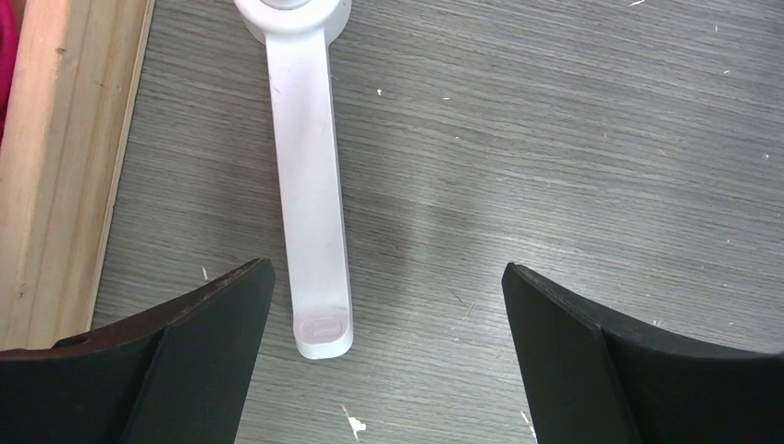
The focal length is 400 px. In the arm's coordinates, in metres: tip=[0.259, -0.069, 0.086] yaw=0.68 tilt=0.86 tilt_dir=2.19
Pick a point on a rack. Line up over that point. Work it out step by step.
Rack: at (311, 203)
Where the gripper would land: (378, 255)
Error right in the image ≈ -0.033 m
Error up in the image ≈ 0.027 m
Image right, in the arm's axes = (cos(yaw), sin(yaw)) = (cos(0.68), sin(0.68)) = (0.778, 0.629)
Image up, in the arm's axes = (-sin(yaw), cos(yaw)) = (-0.629, 0.778)
Move = error right × image right + error up × image up = -0.033 × (0.778, 0.629) + 0.027 × (-0.629, 0.778) = (-0.043, 0.000) m
Target = tip + move = (0.259, -0.069) + (-0.043, 0.000) = (0.216, -0.069) m
Distance to move = √((-0.043)² + 0.000²) = 0.043 m
Lined up before the move (within 0.02 m)? 0.043 ≥ 0.02, so no
